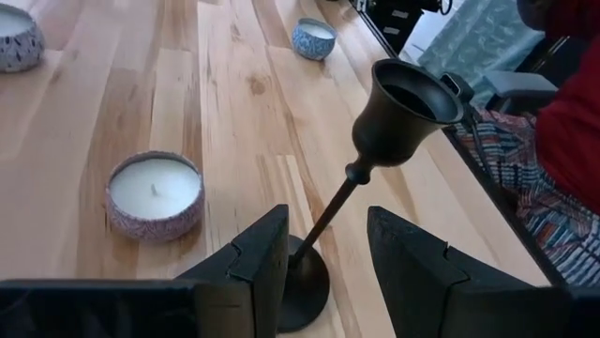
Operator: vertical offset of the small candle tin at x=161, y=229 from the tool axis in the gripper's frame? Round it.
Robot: down by 4 cm
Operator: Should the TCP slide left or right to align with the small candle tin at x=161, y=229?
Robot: left
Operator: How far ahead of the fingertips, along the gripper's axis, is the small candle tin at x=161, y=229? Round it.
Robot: approx. 7 cm
